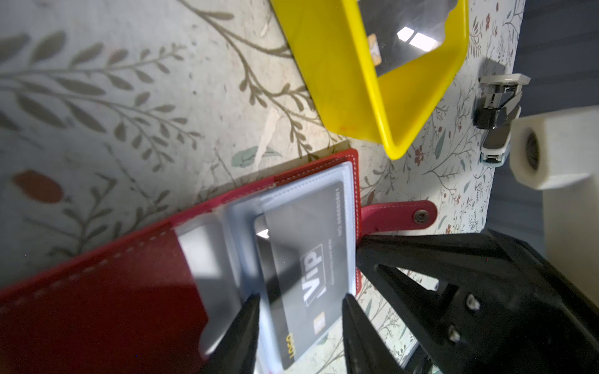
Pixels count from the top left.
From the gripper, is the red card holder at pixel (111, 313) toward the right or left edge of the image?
Left
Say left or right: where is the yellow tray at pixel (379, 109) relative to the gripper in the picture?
Right
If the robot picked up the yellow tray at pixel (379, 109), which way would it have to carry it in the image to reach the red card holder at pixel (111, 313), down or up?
Down
